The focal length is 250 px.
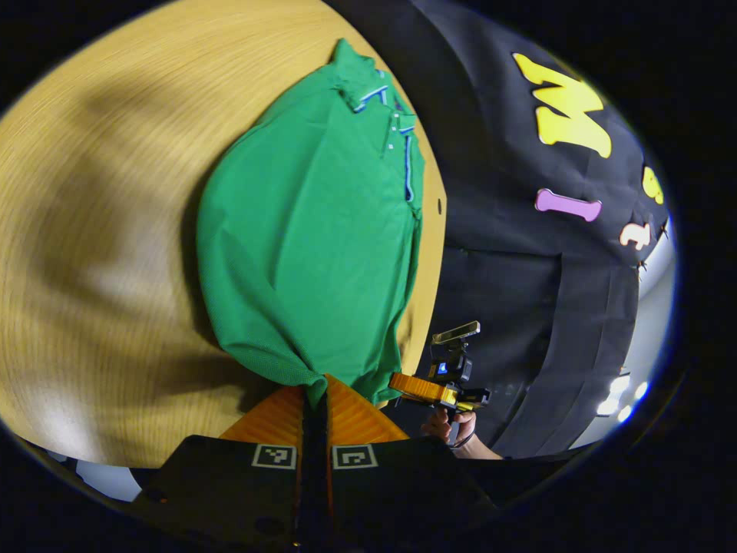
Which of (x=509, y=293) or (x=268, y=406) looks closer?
(x=268, y=406)

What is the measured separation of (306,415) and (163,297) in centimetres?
9.1

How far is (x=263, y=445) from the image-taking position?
5.9cm

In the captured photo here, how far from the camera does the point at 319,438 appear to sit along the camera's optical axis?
75 mm

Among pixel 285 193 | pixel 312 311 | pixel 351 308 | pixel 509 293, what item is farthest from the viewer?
pixel 509 293

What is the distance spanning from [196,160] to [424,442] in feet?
0.56

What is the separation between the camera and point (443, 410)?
408 millimetres

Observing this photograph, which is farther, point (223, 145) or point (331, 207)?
point (331, 207)

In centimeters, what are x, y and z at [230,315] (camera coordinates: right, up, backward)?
(-6.9, -2.3, -10.9)

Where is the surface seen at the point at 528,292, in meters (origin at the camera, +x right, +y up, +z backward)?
(0.766, -0.078, -0.982)

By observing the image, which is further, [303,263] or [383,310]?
[383,310]

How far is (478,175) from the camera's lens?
2.126 ft

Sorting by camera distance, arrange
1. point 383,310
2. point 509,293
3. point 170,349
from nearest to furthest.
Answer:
point 170,349, point 383,310, point 509,293

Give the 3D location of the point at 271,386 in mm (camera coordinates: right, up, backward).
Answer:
(-65, -90, -148)

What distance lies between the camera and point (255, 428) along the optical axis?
0.07 metres

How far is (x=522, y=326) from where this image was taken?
105.3 centimetres

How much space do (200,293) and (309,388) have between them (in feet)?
0.26

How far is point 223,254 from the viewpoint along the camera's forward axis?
0.341 feet

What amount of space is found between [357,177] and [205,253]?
17.2 cm

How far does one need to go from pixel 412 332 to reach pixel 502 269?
72.4 centimetres

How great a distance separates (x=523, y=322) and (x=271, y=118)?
4.318ft

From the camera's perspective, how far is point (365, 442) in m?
0.07

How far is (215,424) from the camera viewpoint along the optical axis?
0.10 m
